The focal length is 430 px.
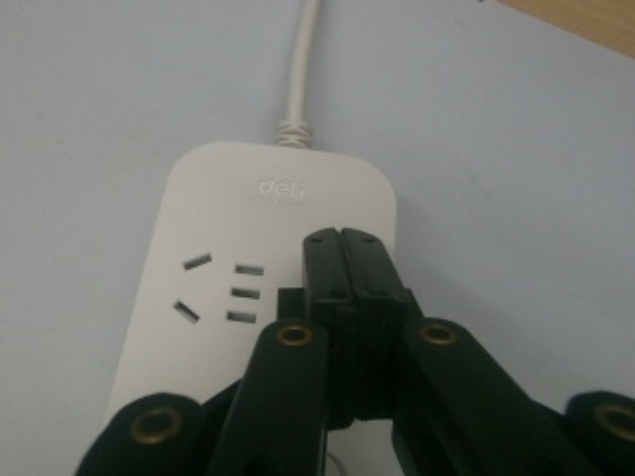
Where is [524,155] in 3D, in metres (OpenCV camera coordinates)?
(0.080, -0.032, 0.171)

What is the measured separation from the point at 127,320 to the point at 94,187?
5.2 cm

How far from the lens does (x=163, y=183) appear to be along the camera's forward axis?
6.06 inches

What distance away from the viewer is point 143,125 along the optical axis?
0.162m

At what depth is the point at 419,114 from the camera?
17.4 cm

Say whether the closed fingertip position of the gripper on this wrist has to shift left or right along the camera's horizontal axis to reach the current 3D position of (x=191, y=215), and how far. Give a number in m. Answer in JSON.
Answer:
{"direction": "left", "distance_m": 0.037}

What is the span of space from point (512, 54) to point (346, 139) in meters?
0.087

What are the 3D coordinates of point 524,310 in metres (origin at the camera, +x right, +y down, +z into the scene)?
(0.069, 0.024, 0.149)

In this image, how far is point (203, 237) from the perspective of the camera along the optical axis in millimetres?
117

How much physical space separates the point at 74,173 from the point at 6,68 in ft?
0.200

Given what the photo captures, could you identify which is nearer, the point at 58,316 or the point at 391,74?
the point at 58,316

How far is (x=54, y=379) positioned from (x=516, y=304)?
151 millimetres

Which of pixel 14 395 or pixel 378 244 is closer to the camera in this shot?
pixel 378 244

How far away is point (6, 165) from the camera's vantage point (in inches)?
5.99

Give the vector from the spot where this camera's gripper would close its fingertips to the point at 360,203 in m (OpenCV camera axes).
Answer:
(0.010, -0.016, 0.013)

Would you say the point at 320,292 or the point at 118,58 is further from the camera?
the point at 118,58

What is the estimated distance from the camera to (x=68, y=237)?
0.144 m

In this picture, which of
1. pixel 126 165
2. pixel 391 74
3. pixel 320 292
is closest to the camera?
pixel 320 292

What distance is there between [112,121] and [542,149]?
16.8 centimetres

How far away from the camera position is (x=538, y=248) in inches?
6.20

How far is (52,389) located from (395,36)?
0.186 meters

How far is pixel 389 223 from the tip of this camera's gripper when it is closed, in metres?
0.025

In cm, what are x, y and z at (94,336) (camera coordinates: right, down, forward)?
(-7.1, 3.1, 13.3)

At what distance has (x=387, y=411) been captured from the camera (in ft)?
0.253

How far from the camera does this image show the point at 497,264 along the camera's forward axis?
15.4 centimetres

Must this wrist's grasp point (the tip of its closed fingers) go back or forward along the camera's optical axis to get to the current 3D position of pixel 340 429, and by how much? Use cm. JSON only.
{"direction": "back", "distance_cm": 3.6}

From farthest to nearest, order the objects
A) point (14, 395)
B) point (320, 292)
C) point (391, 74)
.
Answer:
point (391, 74) → point (14, 395) → point (320, 292)
